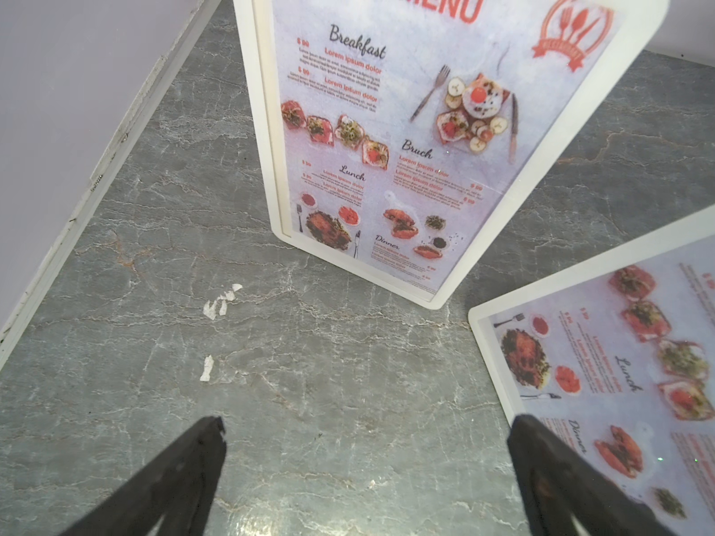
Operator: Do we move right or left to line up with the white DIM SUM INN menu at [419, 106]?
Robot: Right.
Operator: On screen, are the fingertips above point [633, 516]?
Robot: Yes.
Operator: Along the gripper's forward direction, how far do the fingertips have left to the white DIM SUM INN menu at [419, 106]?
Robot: 10.0 cm.
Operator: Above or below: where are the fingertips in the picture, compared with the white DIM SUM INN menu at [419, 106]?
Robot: Below.
